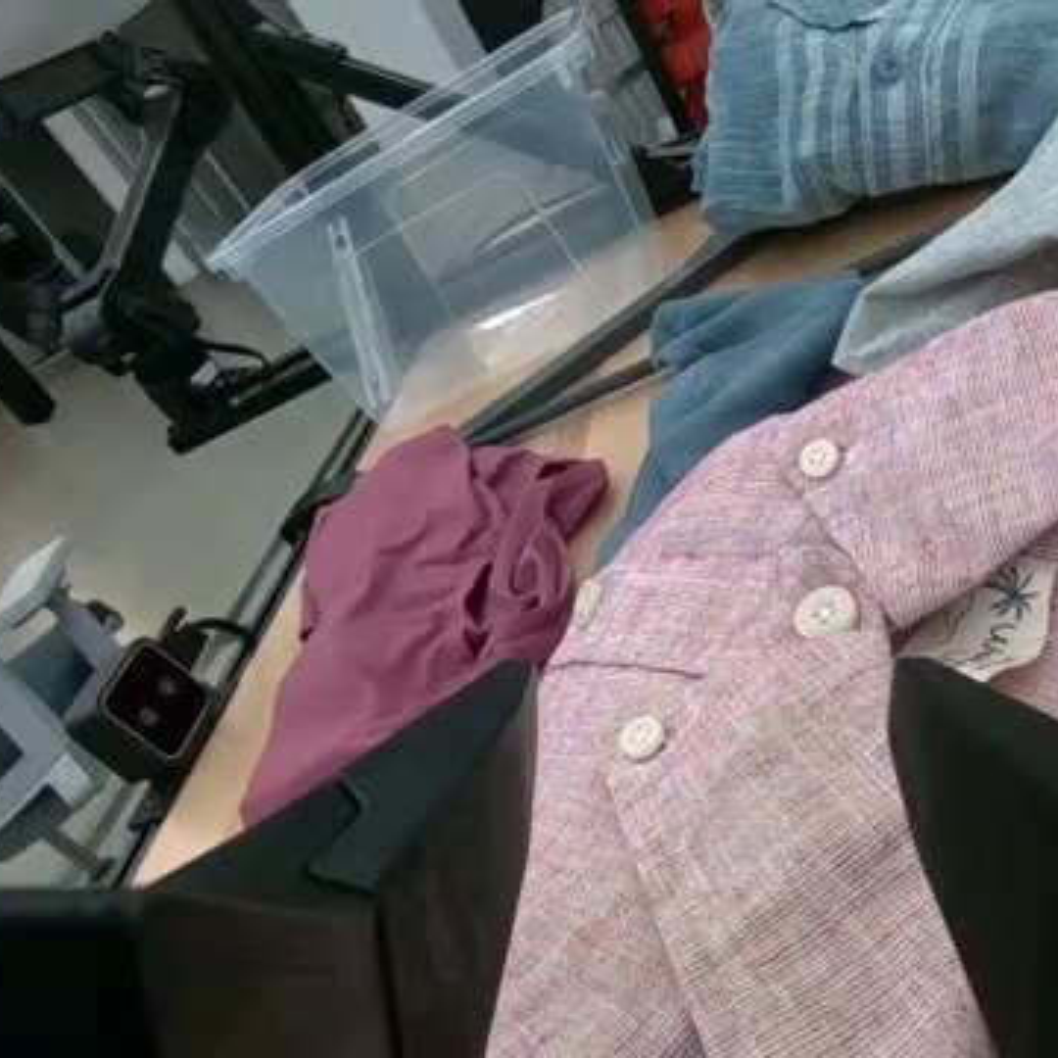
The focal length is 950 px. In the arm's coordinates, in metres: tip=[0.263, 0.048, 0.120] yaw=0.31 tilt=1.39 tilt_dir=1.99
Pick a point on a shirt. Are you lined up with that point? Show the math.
Shirt: pixel (727, 924)
Spot straight below the gripper: (855, 911)
Gap right in the picture ≈ -0.020 m
Gap up in the picture ≈ 0.006 m
Picture right, in the arm's axes = (cos(yaw), sin(yaw)) = (cos(0.31), sin(0.31)) = (0.952, 0.305)
Picture up, in the arm's axes = (-sin(yaw), cos(yaw)) = (-0.305, 0.952)
Move = gap right × picture right + gap up × picture up = -0.020 × (0.952, 0.305) + 0.006 × (-0.305, 0.952) = (-0.021, 0.000) m
New position = tip + move = (0.263, 0.048) + (-0.021, 0.000) = (0.242, 0.048) m
Length of the move = √((-0.021)² + 0.000²) = 0.021 m
Lined up (within 0.02 m)? 0.021 ≥ 0.02, so no
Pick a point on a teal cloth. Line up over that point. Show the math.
Teal cloth: pixel (747, 339)
Spot straight below the gripper: (855, 911)
Gap right in the picture ≈ 0.000 m
Gap up in the picture ≈ 0.312 m
Picture right, in the arm's axes = (cos(yaw), sin(yaw)) = (cos(0.31), sin(0.31)) = (0.952, 0.305)
Picture up, in the arm's axes = (-sin(yaw), cos(yaw)) = (-0.305, 0.952)
Move = gap right × picture right + gap up × picture up = 0.000 × (0.952, 0.305) + 0.312 × (-0.305, 0.952) = (-0.095, 0.297) m
New position = tip + move = (0.263, 0.048) + (-0.095, 0.297) = (0.168, 0.345) m
Length of the move = √((-0.095)² + 0.297²) = 0.312 m
Lined up before the move (within 0.02 m)? 0.312 ≥ 0.02, so no
